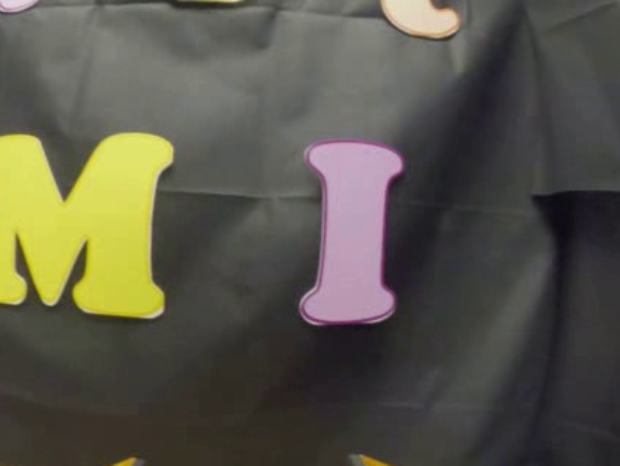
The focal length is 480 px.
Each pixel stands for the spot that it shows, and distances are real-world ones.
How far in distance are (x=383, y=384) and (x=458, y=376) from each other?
152mm

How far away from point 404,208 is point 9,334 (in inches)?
28.64

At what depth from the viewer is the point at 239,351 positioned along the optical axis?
69.7 cm

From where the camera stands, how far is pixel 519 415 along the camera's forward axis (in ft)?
2.622

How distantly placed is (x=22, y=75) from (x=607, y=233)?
118.3cm

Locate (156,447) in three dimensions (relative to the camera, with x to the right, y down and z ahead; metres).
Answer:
(-0.251, 0.411, 0.671)

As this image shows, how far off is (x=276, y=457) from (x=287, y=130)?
0.633 meters

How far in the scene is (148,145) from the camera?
0.716 meters

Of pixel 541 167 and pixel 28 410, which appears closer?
pixel 28 410

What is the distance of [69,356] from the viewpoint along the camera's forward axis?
667 millimetres

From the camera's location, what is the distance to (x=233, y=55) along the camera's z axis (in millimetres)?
773

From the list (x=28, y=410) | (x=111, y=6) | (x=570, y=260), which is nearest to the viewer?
(x=28, y=410)

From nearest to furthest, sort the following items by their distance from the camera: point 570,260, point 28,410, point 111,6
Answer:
point 28,410 < point 111,6 < point 570,260

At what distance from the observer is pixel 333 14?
81.4 cm

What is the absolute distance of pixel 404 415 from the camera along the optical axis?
749mm

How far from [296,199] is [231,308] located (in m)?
0.218

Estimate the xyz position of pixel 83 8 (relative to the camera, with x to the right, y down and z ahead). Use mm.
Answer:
(-431, -519, 737)

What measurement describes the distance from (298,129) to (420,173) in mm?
224

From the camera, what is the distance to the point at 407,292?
762mm

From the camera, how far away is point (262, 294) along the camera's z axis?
703 millimetres

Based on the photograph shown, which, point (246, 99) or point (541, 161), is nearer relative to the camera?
point (246, 99)

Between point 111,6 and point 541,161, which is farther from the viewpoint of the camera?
point 541,161

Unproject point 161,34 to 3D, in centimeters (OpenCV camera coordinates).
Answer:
(-26.2, -42.0, 75.0)
